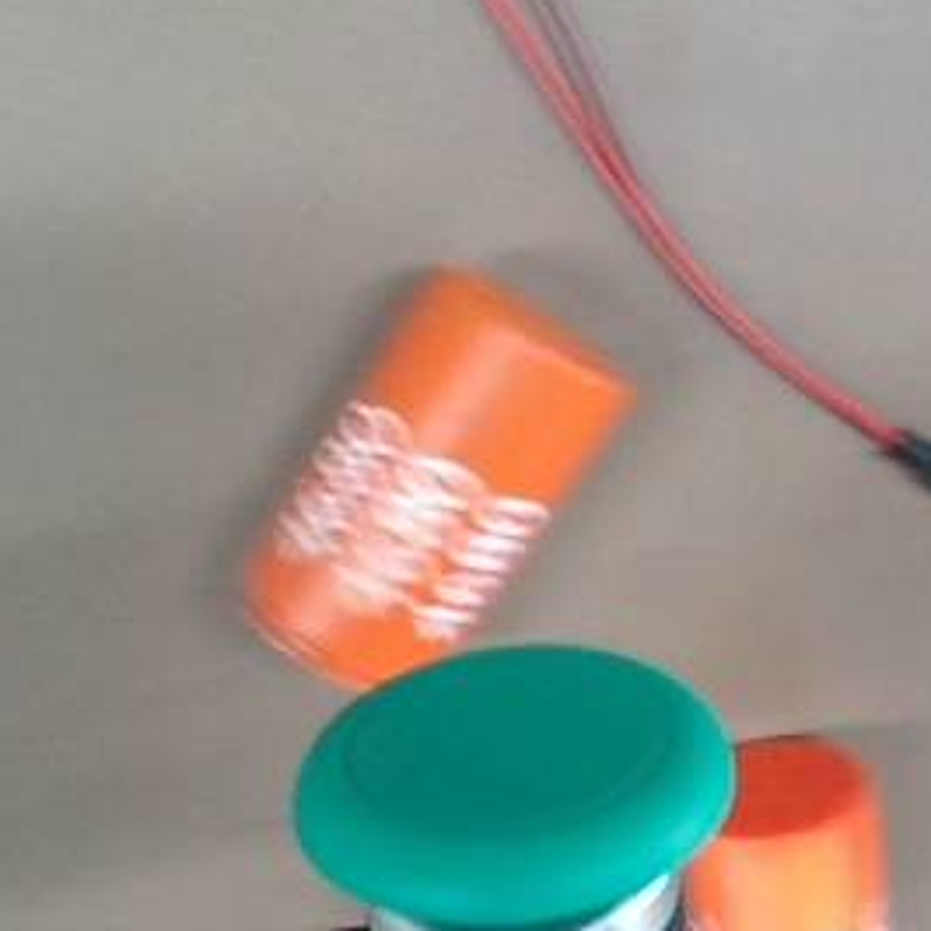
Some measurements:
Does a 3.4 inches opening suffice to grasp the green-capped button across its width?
yes
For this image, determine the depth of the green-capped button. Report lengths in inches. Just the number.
4.7
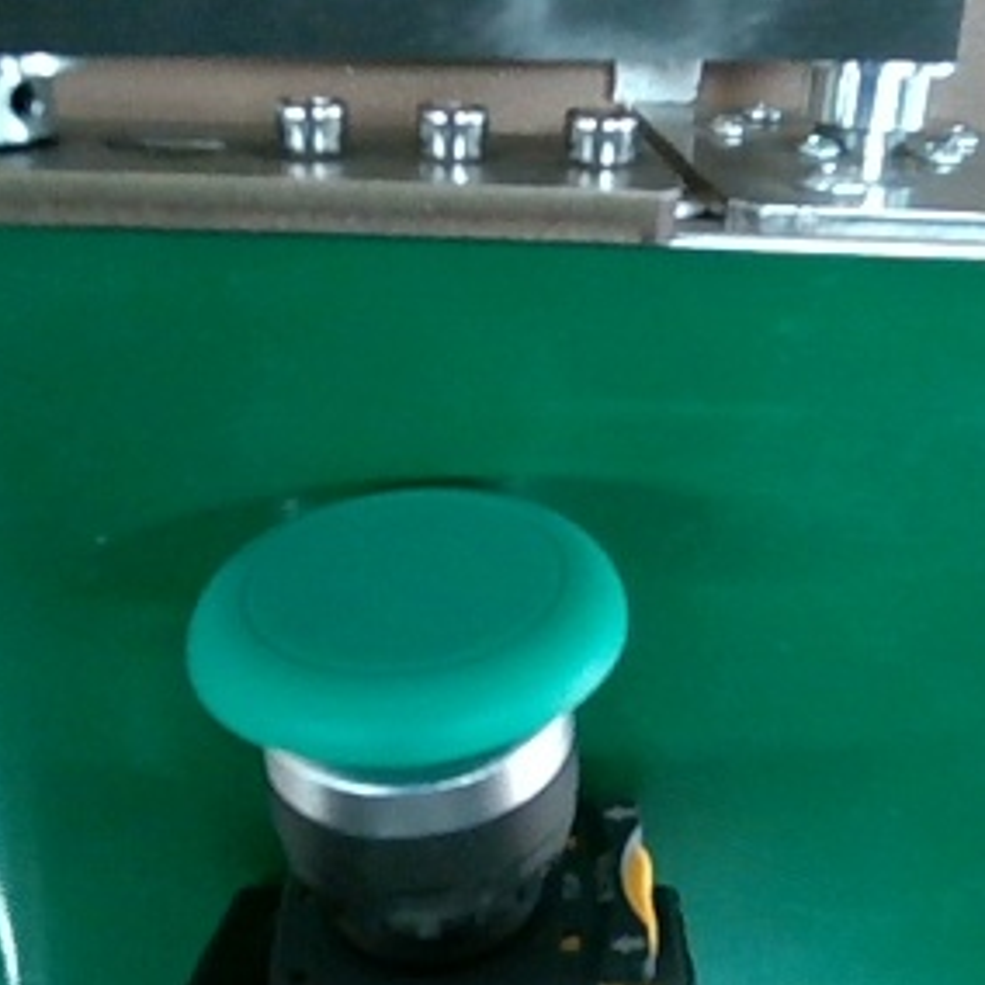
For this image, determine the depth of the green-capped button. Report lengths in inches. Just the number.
4.7
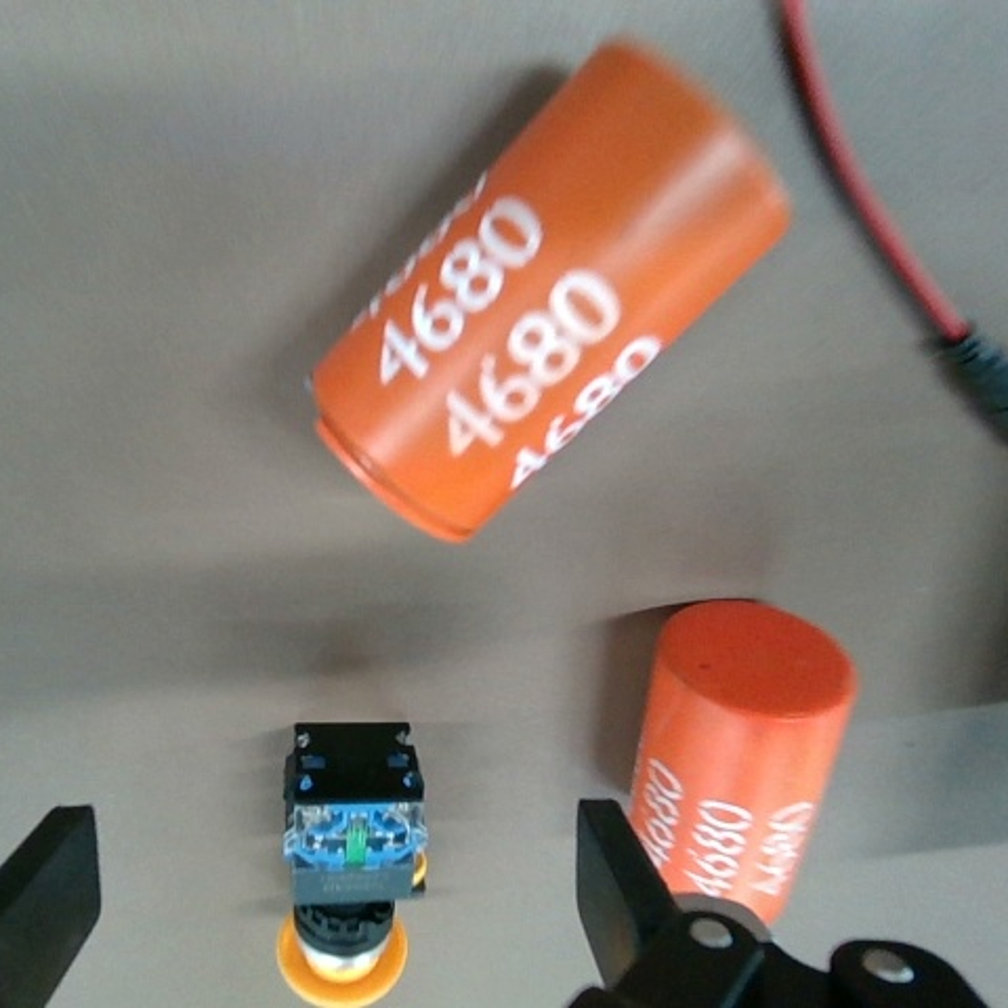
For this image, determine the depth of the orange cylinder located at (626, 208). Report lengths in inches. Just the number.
4.9
